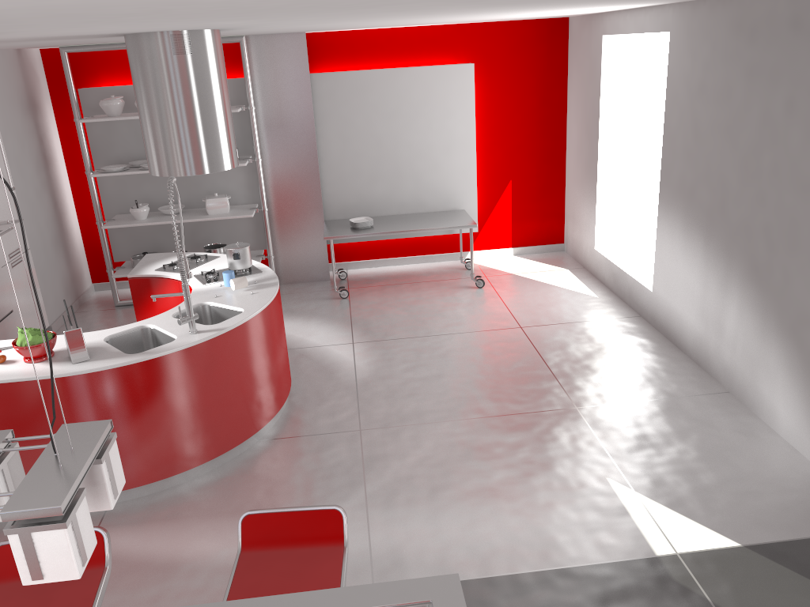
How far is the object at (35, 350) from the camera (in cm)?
396.9
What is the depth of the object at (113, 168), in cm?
686.6
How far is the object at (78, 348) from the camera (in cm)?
391.5
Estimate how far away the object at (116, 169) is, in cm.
687.0
